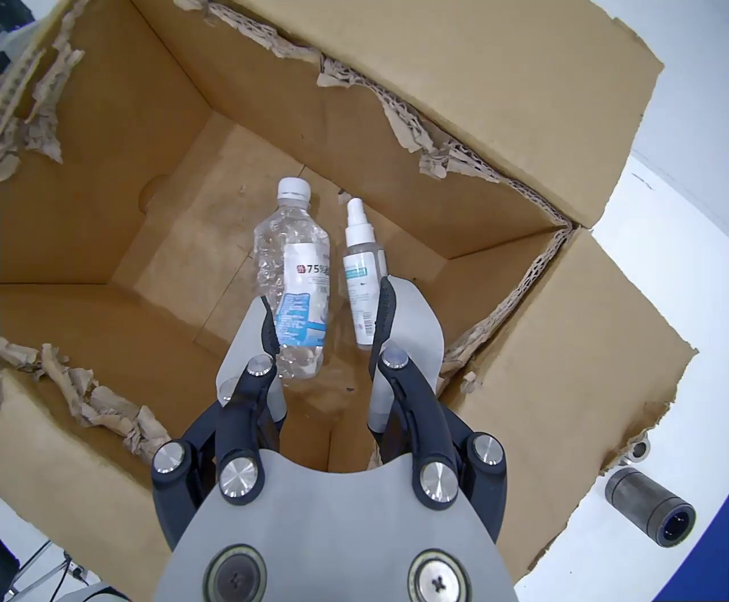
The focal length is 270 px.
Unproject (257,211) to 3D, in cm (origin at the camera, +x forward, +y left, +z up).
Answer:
(27.8, 9.2, 8.4)

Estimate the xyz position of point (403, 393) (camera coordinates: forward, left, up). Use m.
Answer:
(0.079, -0.016, -0.028)

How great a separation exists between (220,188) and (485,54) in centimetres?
24.9

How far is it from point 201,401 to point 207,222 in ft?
0.559

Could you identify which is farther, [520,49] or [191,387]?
[191,387]

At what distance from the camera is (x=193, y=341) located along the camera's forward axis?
28.4cm

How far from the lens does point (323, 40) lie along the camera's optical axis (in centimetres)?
12.3

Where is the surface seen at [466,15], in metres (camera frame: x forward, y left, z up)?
(0.123, -0.059, 0.138)

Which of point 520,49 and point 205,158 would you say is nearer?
point 520,49

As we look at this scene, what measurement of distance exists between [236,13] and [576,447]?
0.287 metres

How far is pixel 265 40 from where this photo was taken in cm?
12.7

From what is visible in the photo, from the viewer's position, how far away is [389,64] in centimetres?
12.3

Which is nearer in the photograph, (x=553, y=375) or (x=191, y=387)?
(x=553, y=375)

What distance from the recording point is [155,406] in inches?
7.27

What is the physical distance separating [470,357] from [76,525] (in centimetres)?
23.3

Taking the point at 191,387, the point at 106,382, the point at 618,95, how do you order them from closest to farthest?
the point at 618,95, the point at 106,382, the point at 191,387

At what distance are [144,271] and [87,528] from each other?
21.8 cm

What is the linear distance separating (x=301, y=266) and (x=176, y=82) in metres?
0.181

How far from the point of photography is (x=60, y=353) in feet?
0.561

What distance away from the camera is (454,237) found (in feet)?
0.734

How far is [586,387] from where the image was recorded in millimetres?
134

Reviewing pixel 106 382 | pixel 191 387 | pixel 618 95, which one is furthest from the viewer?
pixel 191 387

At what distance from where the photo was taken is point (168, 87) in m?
0.213
